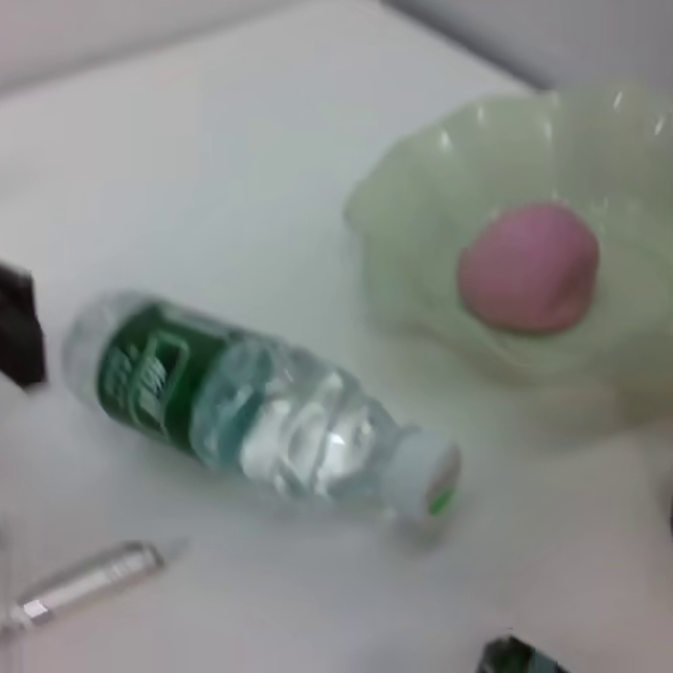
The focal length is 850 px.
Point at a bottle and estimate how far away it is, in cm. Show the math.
Location: (264, 423)
Opposite edges: (237, 475), (288, 342)
Span in pixels = sqrt((288 - 237)**2 + (475 - 342)**2) = 142 px
Actual span ~ 5.6 cm
Depth = focal length * actual span / span in pixels = 850 * 5.6 / 142 = 33.5 cm
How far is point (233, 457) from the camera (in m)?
0.33
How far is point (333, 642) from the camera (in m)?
0.30
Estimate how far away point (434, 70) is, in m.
0.63
